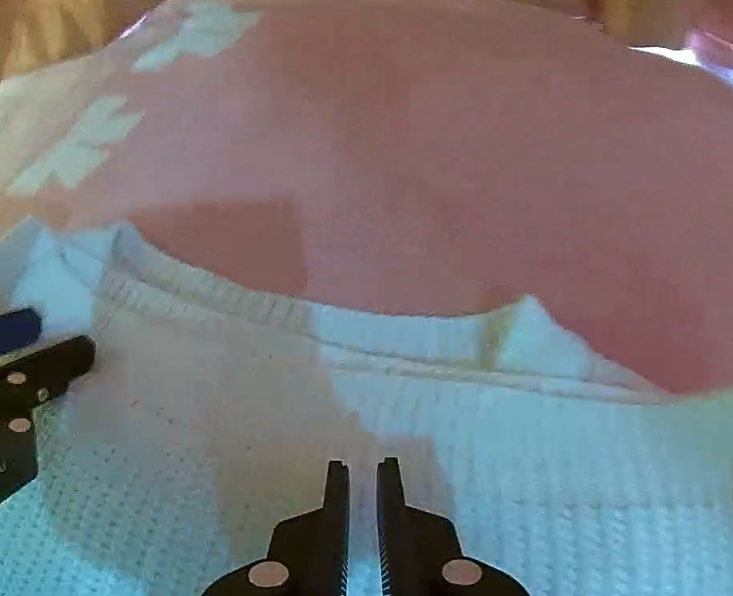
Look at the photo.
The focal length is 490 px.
[request] between the sweater at (559, 482) and the pink blanket at (480, 154) which is further from camera
[reply] The pink blanket
[request] how far away is the point at (656, 37) from the camera in this shot
Give it in cm.
[reply] 27.3 centimeters
[request] Is the point at (583, 44) further back in the scene than the point at (526, 170)? (yes/no)
[reply] Yes
[request] The point at (622, 239) — depth, in cm?
[reply] 18.6 centimeters
[request] Report the point-to-point distance between the sweater at (559, 482) and the pink blanket at (480, 154). Give it in cm.
[reply] 15.1 centimeters
[request] How far away does the point at (127, 589) sit from the point where this was shot, in cm?
[reply] 12.7 centimeters
[request] am i right that the point at (29, 154) is further from camera than the point at (488, 329)
(yes/no)
[reply] Yes
[request] Can you estimate how far the point at (127, 589) is from the point at (526, 170), in cm?
[reply] 23.0 centimeters
